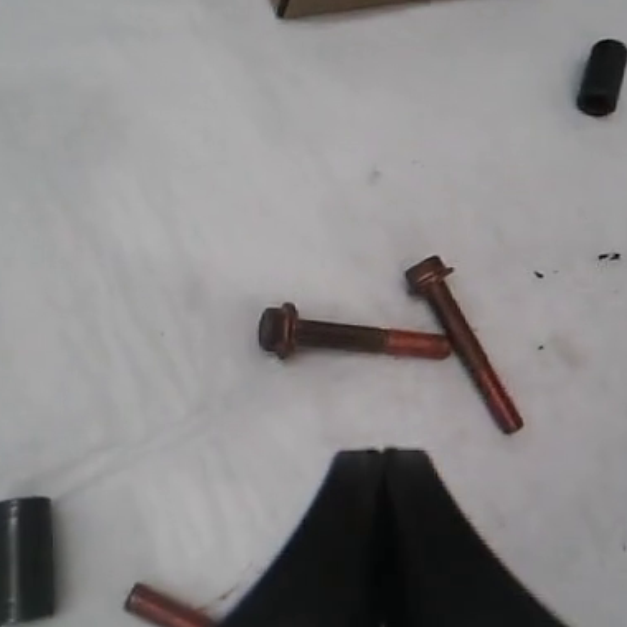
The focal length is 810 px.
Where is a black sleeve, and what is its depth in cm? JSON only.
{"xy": [18, 558], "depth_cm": 22.9}
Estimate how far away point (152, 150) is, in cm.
29.7
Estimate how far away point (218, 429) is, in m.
0.274
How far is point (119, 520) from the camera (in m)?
0.254
